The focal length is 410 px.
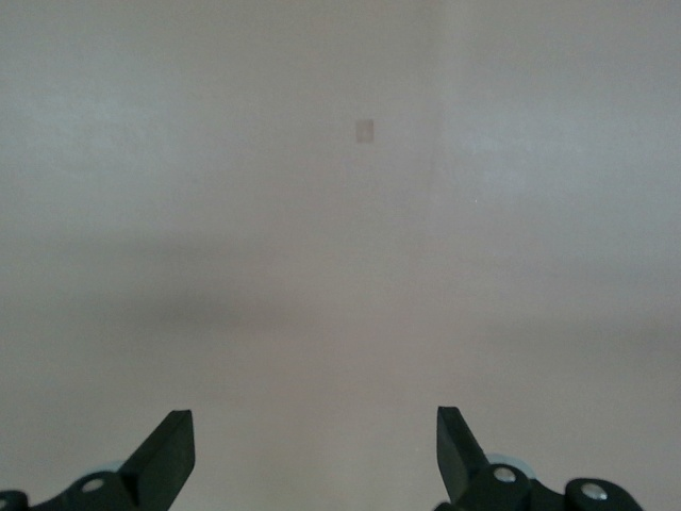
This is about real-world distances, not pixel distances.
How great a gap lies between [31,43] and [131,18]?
131mm

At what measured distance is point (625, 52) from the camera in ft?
1.719

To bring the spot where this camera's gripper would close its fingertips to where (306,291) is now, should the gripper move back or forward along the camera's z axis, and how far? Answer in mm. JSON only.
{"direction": "forward", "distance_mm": 415}

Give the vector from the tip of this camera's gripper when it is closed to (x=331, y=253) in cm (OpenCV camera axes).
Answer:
(-0.7, -7.1, 40.5)

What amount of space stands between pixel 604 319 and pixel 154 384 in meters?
0.661

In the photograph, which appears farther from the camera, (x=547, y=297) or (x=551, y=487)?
(x=551, y=487)

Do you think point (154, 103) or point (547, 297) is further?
point (547, 297)

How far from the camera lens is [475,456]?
0.115 metres

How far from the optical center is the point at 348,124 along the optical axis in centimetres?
53.8

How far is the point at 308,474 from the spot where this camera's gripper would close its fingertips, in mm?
539

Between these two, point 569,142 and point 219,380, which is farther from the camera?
point 219,380

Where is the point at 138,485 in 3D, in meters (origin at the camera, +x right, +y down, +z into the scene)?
(-0.057, 0.063, 0.114)

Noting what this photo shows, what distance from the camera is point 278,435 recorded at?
0.619 m

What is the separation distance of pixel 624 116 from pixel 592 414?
0.428 metres

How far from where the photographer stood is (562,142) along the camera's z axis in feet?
1.783

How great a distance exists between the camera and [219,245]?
22.31 inches

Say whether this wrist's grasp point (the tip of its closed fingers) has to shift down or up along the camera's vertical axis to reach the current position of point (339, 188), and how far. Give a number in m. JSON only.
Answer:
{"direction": "up", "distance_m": 0.158}

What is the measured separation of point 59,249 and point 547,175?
676 mm

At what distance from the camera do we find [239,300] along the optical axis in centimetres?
58.1

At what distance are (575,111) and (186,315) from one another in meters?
0.596

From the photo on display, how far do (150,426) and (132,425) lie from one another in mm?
27

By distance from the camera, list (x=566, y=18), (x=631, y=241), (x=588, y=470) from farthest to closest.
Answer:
(x=588, y=470), (x=631, y=241), (x=566, y=18)

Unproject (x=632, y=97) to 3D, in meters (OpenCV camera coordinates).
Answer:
(0.377, -0.212, 0.534)

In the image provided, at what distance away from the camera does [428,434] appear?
619 mm

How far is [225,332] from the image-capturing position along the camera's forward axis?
1.933 ft

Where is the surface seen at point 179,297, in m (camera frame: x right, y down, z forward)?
(-0.232, 0.053, 0.579)

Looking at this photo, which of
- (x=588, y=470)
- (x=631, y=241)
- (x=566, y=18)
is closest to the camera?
(x=566, y=18)
